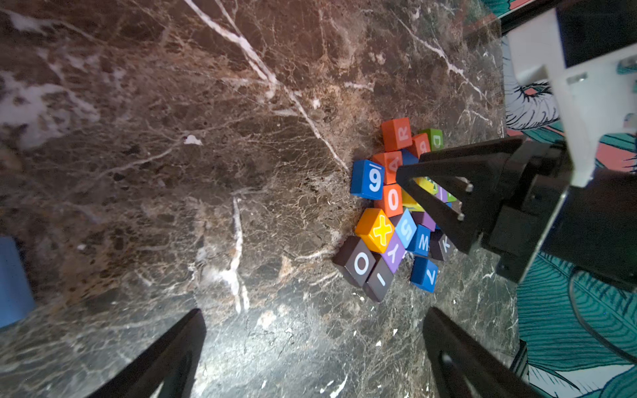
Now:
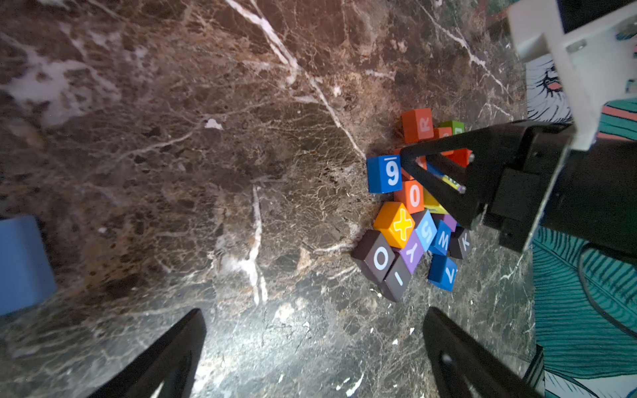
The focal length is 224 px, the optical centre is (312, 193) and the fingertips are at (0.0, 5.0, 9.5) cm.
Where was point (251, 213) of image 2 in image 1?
[232, 224]
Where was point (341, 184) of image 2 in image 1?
[322, 193]
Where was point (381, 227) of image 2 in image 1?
[362, 233]
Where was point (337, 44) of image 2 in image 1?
[316, 59]
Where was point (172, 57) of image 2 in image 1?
[151, 77]
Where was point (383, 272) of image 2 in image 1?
[363, 277]
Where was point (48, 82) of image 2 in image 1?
[26, 106]
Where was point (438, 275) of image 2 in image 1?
[420, 277]
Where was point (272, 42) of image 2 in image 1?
[251, 59]
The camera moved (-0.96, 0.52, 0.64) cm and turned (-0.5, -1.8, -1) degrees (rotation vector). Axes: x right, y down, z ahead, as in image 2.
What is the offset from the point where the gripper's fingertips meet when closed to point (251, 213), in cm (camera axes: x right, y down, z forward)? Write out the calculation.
Match in image 1: (232, 224)
Lens distortion: small, but non-square pixels can throw off triangulation
Depth by eye ≈ 14.1 cm
Right of the camera = (x − centre x) × depth / focal length = (251 − 312) × 14.1 / 224 = -3.8 cm
Down from the camera = (y − centre y) × depth / focal length = (213 − 193) × 14.1 / 224 = 1.3 cm
Offset = (right, down, depth) − fingertips = (-3.8, 1.3, 14.1) − (0.0, 5.0, 9.5) = (-3.8, -3.7, 4.6) cm
Between the fingers? no
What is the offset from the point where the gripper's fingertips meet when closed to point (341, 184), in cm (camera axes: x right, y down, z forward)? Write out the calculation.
Match in image 1: (322, 193)
Lens distortion: small
With the camera's turn undone = (322, 193) rotated by (0.5, 1.8, 1) degrees = (329, 191)
Shift in x = 329 − 341 = -12 px
Pixels from centre = 329 − 312 = 17 px
Depth = (focal length × move right − pixels from centre × move ahead) / shift = (224 × (-0.96) − 17 × 0.64) / (-12) = (-215.04 − 10.88) / (-12) = -225.92 / (-12) = 18.8 cm
Right of the camera = (x − centre x) × depth / focal length = (341 − 312) × 18.8 / 224 = 2.4 cm
Down from the camera = (y − centre y) × depth / focal length = (184 − 193) × 18.8 / 224 = -0.8 cm
Offset = (right, down, depth) − fingertips = (2.4, -0.8, 18.8) − (0.0, 5.0, 9.5) = (2.4, -5.8, 9.3) cm
Between the fingers? no
